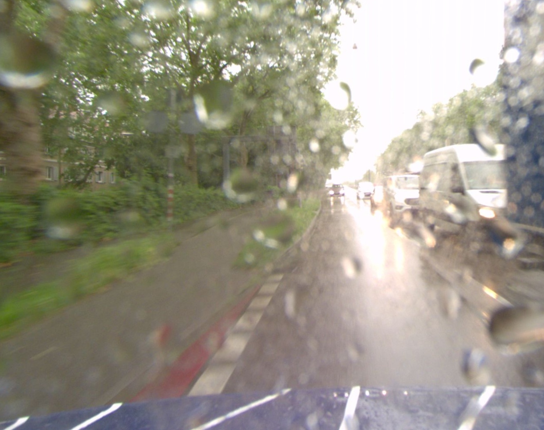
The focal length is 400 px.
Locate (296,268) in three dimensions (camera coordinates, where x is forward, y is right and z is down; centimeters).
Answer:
(846, 61, 110)

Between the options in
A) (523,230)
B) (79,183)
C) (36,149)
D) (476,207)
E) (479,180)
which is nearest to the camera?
(523,230)

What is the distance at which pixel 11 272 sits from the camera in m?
8.77

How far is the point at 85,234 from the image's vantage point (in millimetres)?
11461

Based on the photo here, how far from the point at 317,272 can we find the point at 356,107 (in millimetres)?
44401

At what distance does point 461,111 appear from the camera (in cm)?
5869

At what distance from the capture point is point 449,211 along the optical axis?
9.44 meters

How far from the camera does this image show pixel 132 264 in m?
8.01

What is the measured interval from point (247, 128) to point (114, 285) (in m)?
28.6

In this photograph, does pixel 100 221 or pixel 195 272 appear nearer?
pixel 195 272

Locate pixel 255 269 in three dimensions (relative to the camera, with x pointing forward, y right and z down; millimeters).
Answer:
(7849, -205, 1018)

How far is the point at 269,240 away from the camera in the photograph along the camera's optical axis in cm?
1008

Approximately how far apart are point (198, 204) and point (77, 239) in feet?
27.4

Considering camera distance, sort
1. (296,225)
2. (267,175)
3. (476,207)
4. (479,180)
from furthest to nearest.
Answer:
(267,175)
(296,225)
(479,180)
(476,207)

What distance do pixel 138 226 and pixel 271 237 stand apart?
4.95 metres

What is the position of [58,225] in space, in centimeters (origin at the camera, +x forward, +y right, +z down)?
(1044, -465, 19)

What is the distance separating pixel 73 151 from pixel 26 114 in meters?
30.8

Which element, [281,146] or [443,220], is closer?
[443,220]

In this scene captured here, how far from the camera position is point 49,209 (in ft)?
33.3

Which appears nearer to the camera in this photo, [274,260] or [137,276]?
[137,276]

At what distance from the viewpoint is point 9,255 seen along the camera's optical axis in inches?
368

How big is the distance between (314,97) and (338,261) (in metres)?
23.0

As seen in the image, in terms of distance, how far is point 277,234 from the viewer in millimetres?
11288
